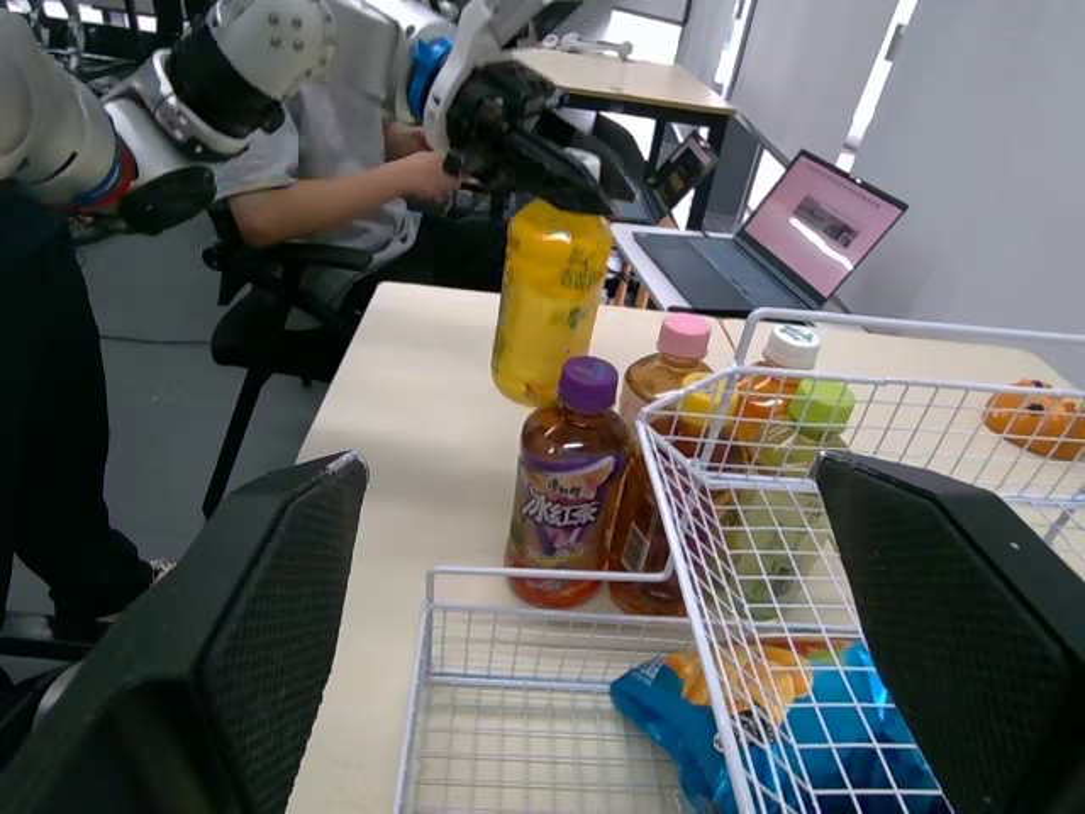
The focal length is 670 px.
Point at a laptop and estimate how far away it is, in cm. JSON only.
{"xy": [823, 219], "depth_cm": 112.0}
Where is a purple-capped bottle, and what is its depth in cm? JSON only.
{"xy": [573, 441], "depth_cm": 33.4}
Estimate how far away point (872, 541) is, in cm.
8.8
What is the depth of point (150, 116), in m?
0.379
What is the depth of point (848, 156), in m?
1.334
